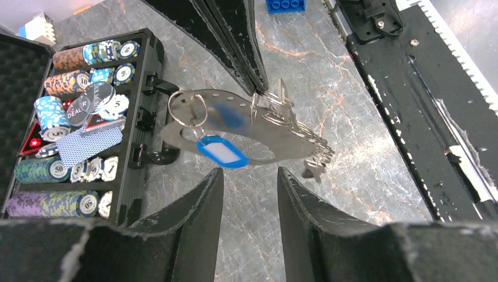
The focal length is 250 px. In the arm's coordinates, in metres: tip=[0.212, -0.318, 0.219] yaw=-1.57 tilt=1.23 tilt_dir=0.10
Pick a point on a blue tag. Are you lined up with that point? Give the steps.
Blue tag: at (216, 148)
Going straight down, the gripper lands at: (295, 204)
Error right in the picture ≈ -0.022 m
Error up in the picture ≈ 0.018 m
Picture right, in the arm's axes = (cos(yaw), sin(yaw)) = (cos(-1.57), sin(-1.57)) = (0.001, -1.000)
Picture up, in the arm's axes = (-sin(yaw), cos(yaw)) = (1.000, 0.001)
Move = error right × picture right + error up × picture up = -0.022 × (0.001, -1.000) + 0.018 × (1.000, 0.001) = (0.018, 0.022) m
Target = tip + move = (0.212, -0.318) + (0.018, 0.022) = (0.230, -0.296) m
Distance to move = √(0.018² + 0.022²) = 0.028 m
Lined up (within 0.02 m)? 0.028 ≥ 0.02, so no
